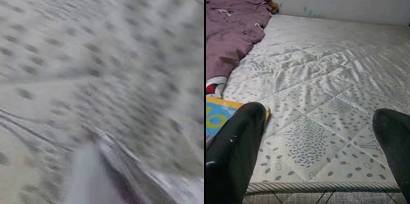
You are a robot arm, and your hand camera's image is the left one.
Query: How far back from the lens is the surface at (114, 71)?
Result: 236 millimeters
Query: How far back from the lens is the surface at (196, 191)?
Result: 191 millimeters
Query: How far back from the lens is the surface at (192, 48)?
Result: 271 millimeters
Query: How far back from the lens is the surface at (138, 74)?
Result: 239 millimeters
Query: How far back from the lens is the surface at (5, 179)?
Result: 170 millimeters
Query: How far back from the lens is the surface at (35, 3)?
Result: 263 millimeters
